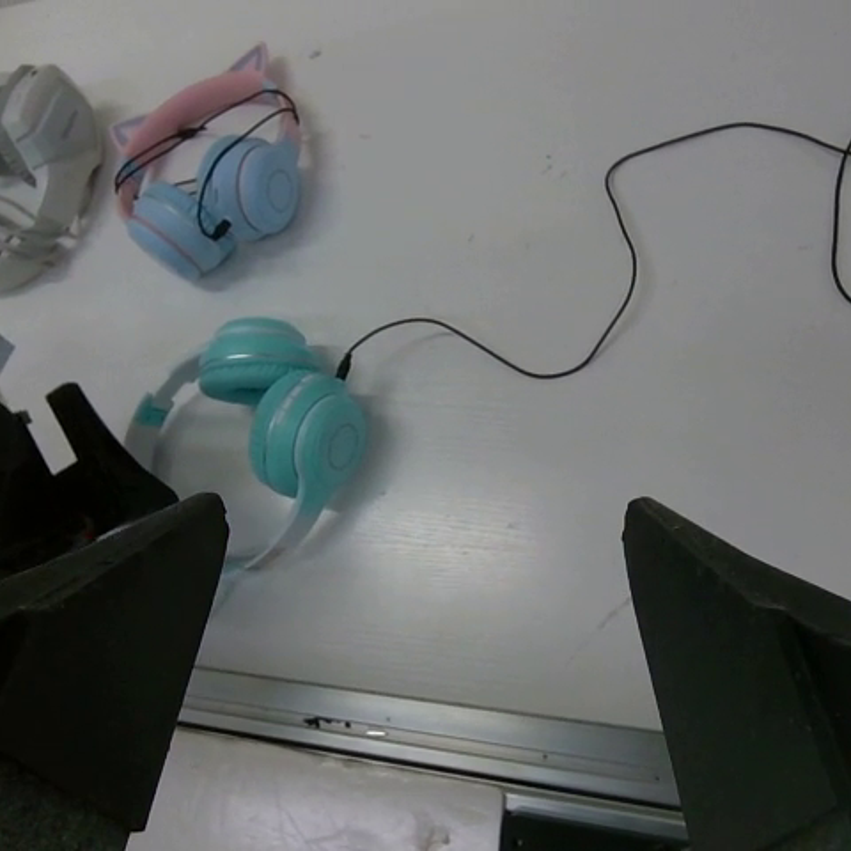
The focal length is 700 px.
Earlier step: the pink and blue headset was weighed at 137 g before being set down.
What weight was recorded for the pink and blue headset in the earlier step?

The recorded weight was 137 g.

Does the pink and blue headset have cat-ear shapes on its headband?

Yes, it does.

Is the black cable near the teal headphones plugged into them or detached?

The cable is plugged into the teal headphones.

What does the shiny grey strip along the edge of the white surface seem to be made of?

It seems to be made of metal.

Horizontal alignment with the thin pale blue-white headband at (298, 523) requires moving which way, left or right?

Left

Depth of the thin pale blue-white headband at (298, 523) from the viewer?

491 millimeters

